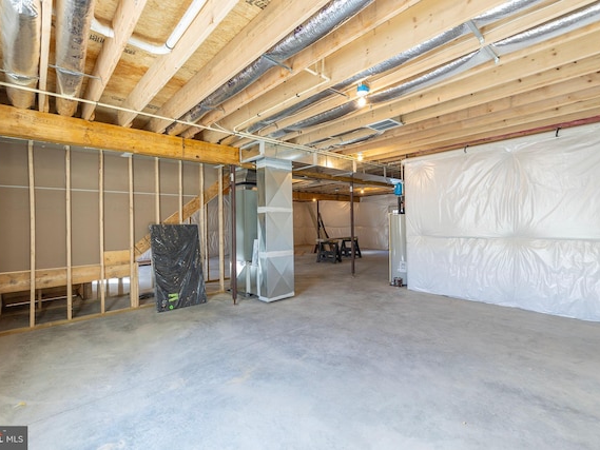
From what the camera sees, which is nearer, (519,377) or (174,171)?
(519,377)

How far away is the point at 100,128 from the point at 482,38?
4105 mm

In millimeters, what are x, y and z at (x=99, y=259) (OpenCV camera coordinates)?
(-2822, 490, 4061)

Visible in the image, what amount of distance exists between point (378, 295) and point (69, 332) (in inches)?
172

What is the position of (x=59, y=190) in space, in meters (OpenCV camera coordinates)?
(-3.15, -0.45, 3.76)

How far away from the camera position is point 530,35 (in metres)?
2.13

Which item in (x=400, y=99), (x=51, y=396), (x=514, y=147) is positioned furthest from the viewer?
(x=514, y=147)

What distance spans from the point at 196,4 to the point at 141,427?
2589 millimetres

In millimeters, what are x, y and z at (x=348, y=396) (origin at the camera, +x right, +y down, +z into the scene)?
(340, 1218, 2098)

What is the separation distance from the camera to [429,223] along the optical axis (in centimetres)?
520

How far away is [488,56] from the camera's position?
7.78 feet

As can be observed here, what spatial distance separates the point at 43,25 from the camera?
1.79 metres

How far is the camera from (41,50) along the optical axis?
205 cm

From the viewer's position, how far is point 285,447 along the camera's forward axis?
1627mm

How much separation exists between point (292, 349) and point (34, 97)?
3.75 metres

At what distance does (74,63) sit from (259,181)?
2.77 meters

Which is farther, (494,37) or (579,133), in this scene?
(579,133)

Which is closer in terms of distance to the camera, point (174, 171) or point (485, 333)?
point (485, 333)

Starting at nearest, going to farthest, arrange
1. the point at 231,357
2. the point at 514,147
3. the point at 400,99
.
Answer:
the point at 231,357
the point at 400,99
the point at 514,147

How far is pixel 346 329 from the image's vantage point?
3.46m

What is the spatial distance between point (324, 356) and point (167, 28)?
3.03 meters

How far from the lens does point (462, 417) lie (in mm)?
1885

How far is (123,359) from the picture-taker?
8.84 feet
